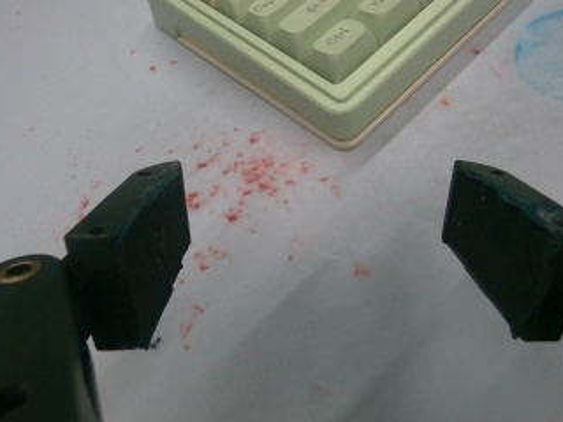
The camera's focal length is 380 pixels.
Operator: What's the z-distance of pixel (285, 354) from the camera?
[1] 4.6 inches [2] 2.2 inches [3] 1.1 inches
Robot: [1] 4.6 inches
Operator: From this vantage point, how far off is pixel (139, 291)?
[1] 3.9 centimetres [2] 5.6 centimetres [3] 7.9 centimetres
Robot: [3] 7.9 centimetres
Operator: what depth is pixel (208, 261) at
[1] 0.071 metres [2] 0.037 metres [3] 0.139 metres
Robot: [3] 0.139 metres
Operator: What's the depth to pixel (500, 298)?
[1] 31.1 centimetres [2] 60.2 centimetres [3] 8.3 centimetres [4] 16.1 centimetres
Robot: [3] 8.3 centimetres
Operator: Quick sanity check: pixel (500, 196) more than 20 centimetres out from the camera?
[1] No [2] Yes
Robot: [1] No
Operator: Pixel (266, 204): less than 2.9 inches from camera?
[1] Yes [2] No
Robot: [2] No
